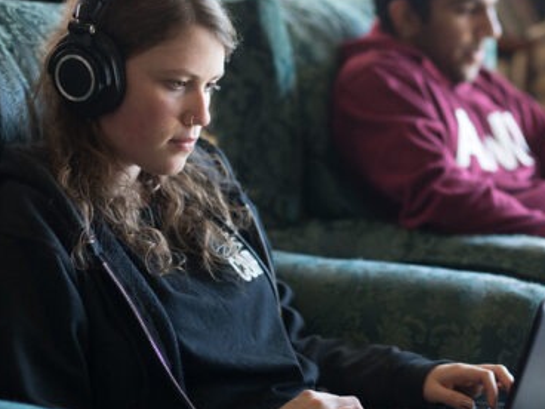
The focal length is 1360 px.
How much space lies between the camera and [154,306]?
147cm

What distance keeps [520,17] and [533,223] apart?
6.05 ft

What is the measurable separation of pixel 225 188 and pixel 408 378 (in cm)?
34

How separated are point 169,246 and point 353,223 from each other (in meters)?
0.82

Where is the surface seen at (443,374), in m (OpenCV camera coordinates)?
(0.20, 0.20, 1.59)

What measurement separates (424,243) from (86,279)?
0.92 metres

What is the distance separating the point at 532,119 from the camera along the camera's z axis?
2704 millimetres

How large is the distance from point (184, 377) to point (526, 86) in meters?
2.77

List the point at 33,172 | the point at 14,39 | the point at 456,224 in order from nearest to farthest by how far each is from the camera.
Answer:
1. the point at 33,172
2. the point at 14,39
3. the point at 456,224

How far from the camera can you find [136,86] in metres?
1.47

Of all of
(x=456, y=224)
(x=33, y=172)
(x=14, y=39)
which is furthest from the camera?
(x=456, y=224)

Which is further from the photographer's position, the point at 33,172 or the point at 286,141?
the point at 286,141

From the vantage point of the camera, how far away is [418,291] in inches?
75.0

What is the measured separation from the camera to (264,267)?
1.69 metres

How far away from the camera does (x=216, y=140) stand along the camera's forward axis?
227 centimetres

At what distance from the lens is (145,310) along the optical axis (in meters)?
1.47

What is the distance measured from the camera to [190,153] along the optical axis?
1574mm

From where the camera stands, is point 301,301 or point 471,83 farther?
point 471,83

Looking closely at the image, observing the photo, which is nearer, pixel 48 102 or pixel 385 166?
pixel 48 102

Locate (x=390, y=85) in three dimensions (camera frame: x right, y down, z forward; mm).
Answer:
(203, -206, 2337)

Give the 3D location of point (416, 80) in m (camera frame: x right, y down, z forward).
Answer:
(0.25, -0.22, 2.38)

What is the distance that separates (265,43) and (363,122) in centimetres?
22

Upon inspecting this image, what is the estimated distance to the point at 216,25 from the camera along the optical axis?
1.50 meters
